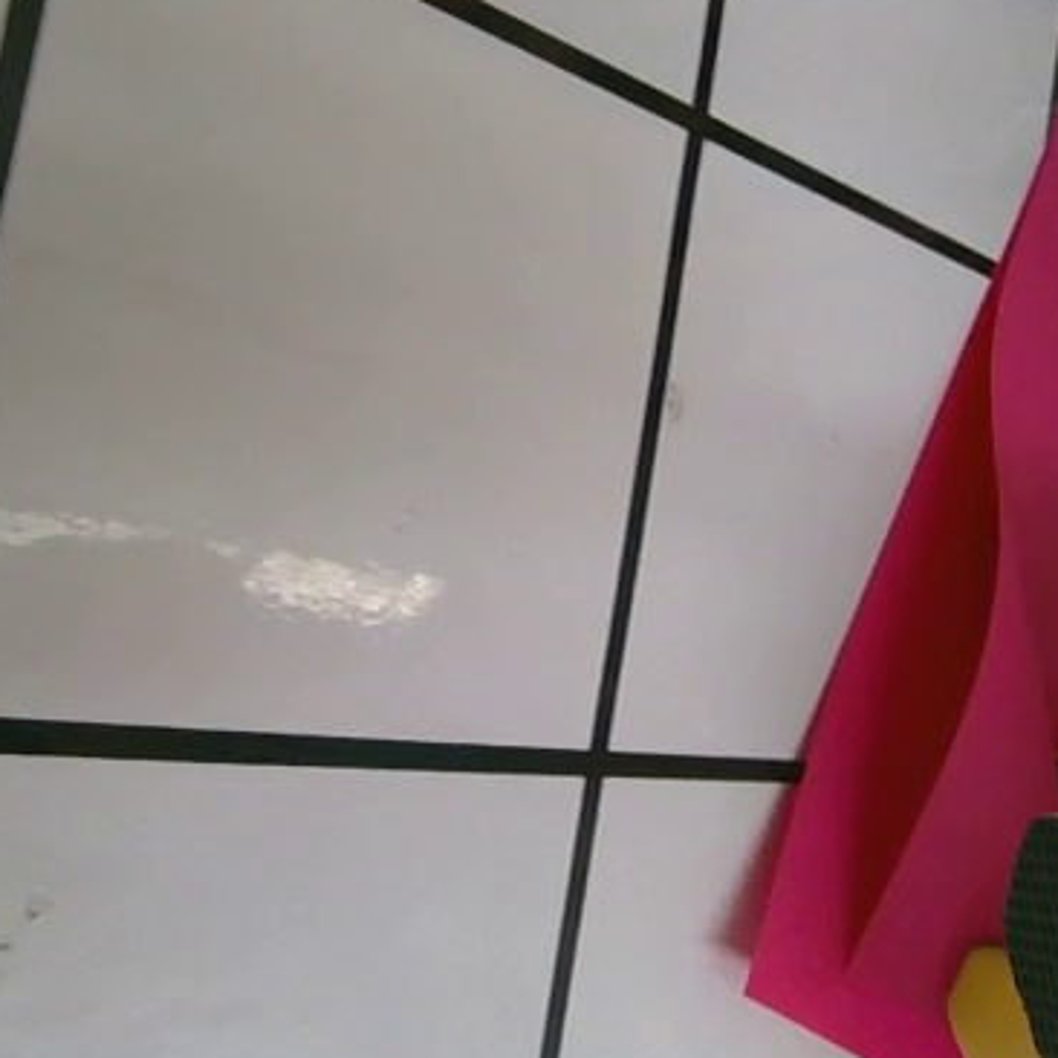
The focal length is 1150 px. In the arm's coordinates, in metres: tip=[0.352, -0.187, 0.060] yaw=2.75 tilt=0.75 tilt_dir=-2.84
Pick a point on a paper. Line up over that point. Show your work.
Paper: at (1027, 588)
Spot straight below the gripper: (202, 733)
Offset right in the image ≈ 0.181 m
Offset up in the image ≈ 0.003 m
Image right, in the arm's axes = (cos(yaw), sin(yaw)) = (cos(2.75), sin(2.75)) = (-0.924, 0.382)
Image up, in the arm's axes = (-sin(yaw), cos(yaw)) = (-0.382, -0.924)
Move = offset right × image right + offset up × image up = 0.181 × (-0.924, 0.382) + 0.003 × (-0.382, -0.924) = (-0.168, 0.066) m
New position = tip + move = (0.352, -0.187) + (-0.168, 0.066) = (0.184, -0.121) m
Distance to move = √((-0.168)² + 0.066²) = 0.180 m
Lined up before moving (within 0.02 m)? 0.180 ≥ 0.02, so no
